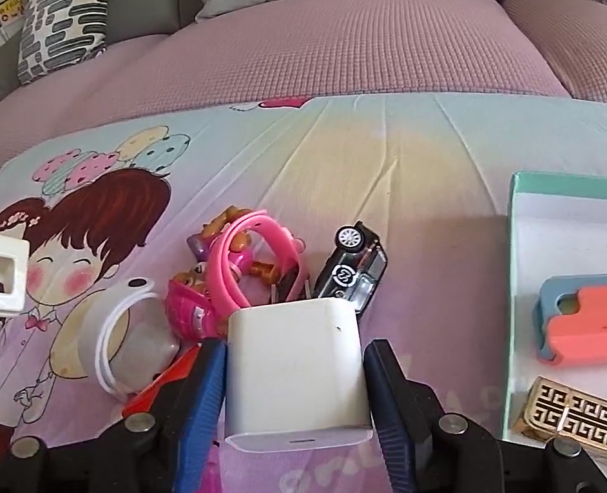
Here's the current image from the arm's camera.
[request] Point (318, 53): more than 9.4 inches from the lens or not? Answer yes or no.
[reply] yes
[request] the depth at point (231, 172)?
[reply] about 11.3 inches
[request] If I'm looking through this camera, how far away is point (410, 234)?
[reply] about 8.3 inches
[request] Is point (89, 74) farther from the camera than point (456, 435), or is it the other way around?
[reply] point (89, 74)
[request] how about point (282, 443), is it farther than 7 inches from the camera
Answer yes or no.
[reply] no
[request] How far away from the viewer does point (165, 13) sit?
[reply] about 34.8 inches
[request] Distance of point (231, 172) relative to point (456, 435)?
[reply] about 9.8 inches
